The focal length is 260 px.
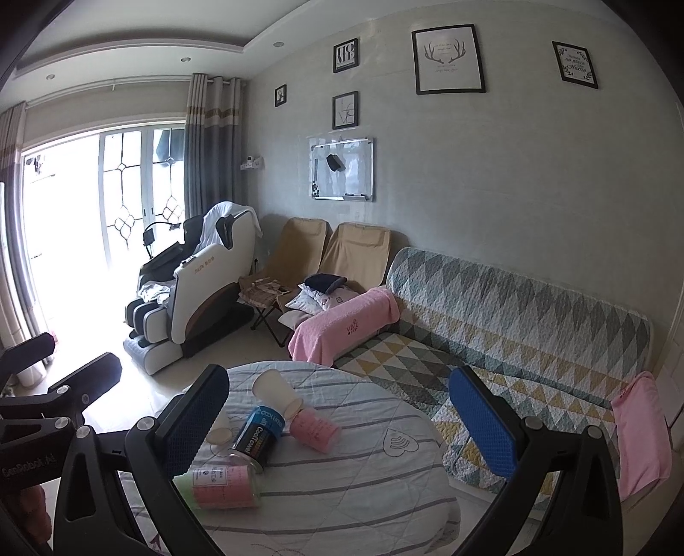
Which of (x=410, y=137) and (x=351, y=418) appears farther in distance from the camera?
(x=410, y=137)

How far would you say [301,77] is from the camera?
170.2 centimetres

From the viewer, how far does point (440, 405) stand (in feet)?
3.015

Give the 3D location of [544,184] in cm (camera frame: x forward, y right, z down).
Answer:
(91.8, 102.7, -53.7)

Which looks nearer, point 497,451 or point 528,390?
point 497,451

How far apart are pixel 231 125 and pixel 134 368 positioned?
2517 mm

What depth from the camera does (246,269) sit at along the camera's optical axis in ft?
7.115

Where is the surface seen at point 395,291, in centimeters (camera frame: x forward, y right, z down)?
(144.1, 32.3, -0.7)

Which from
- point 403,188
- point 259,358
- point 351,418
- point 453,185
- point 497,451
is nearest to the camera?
point 497,451

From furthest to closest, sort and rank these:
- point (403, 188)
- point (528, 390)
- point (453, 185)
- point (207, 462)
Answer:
point (403, 188), point (453, 185), point (528, 390), point (207, 462)

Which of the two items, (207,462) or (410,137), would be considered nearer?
(207,462)

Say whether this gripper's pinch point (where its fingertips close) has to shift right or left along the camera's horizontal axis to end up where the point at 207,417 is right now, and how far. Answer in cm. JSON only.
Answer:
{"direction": "left", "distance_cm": 5.2}

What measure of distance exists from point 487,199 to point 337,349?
3.552ft

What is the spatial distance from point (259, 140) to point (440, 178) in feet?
6.292

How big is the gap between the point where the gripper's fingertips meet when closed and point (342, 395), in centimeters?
44.1

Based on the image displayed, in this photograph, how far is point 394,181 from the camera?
4.963 feet

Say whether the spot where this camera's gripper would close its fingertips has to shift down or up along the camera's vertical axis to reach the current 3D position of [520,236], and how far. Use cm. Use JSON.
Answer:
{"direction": "up", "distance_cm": 32.5}

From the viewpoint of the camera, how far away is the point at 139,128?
1703 millimetres

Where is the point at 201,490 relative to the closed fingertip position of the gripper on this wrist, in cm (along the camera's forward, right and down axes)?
(11.9, -18.7, 23.3)

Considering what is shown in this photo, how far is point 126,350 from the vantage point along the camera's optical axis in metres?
1.576

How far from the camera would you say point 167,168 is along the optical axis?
84.68 inches

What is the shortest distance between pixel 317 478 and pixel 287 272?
1.952 metres

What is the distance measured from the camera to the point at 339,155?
1725 millimetres

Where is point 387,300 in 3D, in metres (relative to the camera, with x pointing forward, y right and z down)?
(1.401, 0.274, 0.037)

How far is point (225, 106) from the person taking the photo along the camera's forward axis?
6.997 ft

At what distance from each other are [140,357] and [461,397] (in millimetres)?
2003

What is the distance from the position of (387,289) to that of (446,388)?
2.088ft
